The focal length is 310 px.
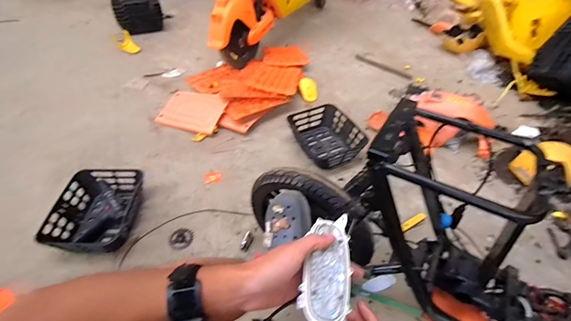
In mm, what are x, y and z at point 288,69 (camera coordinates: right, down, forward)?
(15, -528, 1785)

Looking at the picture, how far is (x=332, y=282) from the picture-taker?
35.2cm

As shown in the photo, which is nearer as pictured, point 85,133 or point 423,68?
point 85,133

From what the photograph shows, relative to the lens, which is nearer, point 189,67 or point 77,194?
point 77,194

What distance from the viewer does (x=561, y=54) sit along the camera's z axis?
1.521m

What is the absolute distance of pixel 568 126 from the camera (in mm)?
1554

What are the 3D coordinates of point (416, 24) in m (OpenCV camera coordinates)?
(1.048, -1.090, 2.449)

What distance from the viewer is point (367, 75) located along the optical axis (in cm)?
184.9

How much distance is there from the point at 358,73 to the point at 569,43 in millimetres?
1018

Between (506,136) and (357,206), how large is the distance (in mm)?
302

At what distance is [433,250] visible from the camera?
2.520 feet

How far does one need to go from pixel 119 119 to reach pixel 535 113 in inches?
86.15

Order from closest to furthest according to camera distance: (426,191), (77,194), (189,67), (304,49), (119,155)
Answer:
(426,191) < (77,194) < (119,155) < (189,67) < (304,49)

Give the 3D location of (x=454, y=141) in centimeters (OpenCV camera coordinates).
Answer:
(78.1, -8.8, 141.5)

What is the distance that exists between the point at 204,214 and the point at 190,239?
118 mm

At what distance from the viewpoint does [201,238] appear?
1.096m

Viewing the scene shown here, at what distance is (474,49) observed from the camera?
2.061m

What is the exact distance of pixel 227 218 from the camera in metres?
1.176

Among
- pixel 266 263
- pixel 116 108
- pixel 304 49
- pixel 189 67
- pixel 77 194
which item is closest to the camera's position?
pixel 266 263

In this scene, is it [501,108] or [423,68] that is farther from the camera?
[423,68]

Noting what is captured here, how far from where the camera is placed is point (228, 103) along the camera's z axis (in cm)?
157.8

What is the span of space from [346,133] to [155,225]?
899 millimetres

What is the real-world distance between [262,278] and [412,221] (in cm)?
93.6
